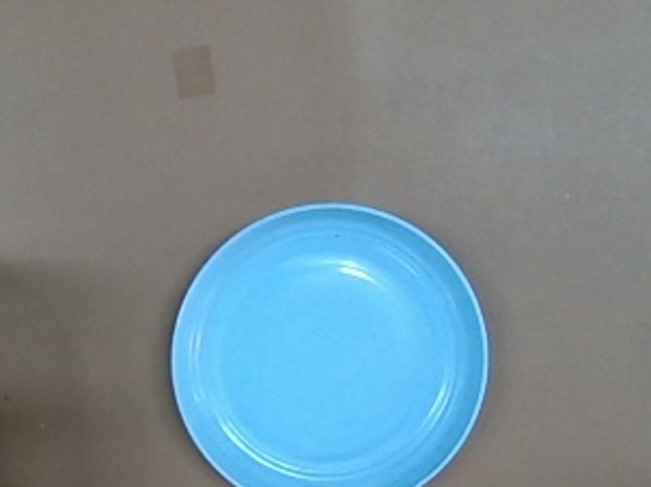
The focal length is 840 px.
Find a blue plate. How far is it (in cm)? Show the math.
Position in the image: (330, 335)
Endpoints: (173, 359), (486, 359)
Size in the image = 486 − 173 = 313 px
Physical size ≈ 19.7 cm
Depth = focal length × physical size / size in the image = 840 × 19.7 / 313 = 52.9 cm
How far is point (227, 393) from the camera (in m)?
0.543
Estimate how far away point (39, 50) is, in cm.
52.4
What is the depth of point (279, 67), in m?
0.521
